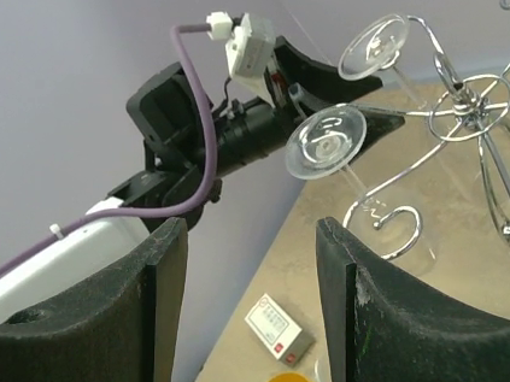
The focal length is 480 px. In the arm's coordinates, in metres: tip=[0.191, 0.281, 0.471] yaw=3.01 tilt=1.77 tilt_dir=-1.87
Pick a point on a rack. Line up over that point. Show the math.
Rack: pixel (476, 106)
Going straight down, the gripper lands: below the picture
Offset right in the picture ≈ 0.083 m
Offset up in the picture ≈ 0.164 m
Picture right, in the arm's axes = (cos(yaw), sin(yaw)) = (cos(3.01), sin(3.01)) = (-0.991, 0.131)
Picture up, in the arm's axes = (-sin(yaw), cos(yaw)) = (-0.131, -0.991)
Move = offset right × picture right + offset up × picture up = 0.083 × (-0.991, 0.131) + 0.164 × (-0.131, -0.991) = (-0.104, -0.152) m
Goal = tip + move = (0.191, 0.281) + (-0.104, -0.152) = (0.087, 0.129) m
Distance to move = √((-0.104)² + (-0.152)²) = 0.184 m
Lined up to begin with (within 0.02 m)? 0.184 ≥ 0.02, so no
